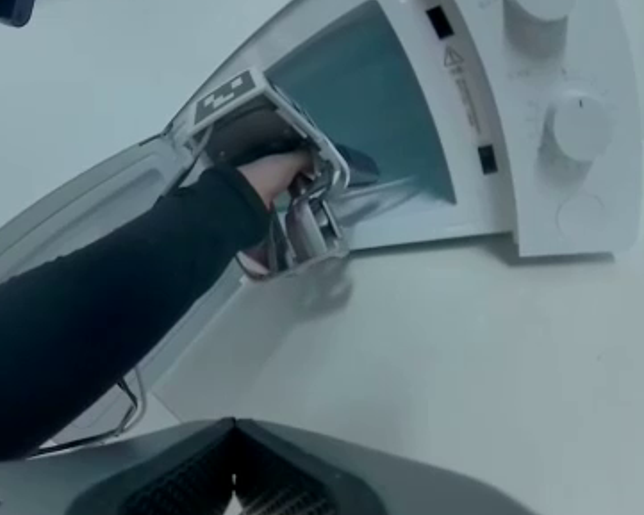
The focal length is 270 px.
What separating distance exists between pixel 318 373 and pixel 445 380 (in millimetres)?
100

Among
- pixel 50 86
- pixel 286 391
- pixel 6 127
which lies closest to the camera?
pixel 286 391

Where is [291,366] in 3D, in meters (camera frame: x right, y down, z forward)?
(-0.025, 0.101, 0.239)

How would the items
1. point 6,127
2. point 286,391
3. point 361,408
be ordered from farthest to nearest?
point 6,127, point 286,391, point 361,408

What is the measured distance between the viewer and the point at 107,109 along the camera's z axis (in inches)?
16.57

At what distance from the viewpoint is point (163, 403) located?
24.5 centimetres

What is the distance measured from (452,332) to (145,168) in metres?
0.36

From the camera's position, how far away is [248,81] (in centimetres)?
17.4

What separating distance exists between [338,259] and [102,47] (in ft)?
2.35

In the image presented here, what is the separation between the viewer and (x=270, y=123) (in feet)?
0.62

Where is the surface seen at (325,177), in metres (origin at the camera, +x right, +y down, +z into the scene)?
(0.004, -0.061, 0.208)

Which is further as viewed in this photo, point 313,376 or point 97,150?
point 97,150

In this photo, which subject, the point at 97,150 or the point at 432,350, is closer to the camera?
the point at 432,350

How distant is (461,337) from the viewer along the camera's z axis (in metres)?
0.20

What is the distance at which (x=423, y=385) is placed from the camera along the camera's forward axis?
18.2cm

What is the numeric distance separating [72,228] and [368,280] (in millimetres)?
319

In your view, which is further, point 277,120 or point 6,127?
point 6,127

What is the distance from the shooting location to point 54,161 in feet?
1.10

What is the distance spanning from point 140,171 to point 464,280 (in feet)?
1.18

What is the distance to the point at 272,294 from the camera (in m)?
0.34

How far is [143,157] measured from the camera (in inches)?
10.75

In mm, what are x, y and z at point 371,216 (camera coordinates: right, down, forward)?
(57, -46, 314)
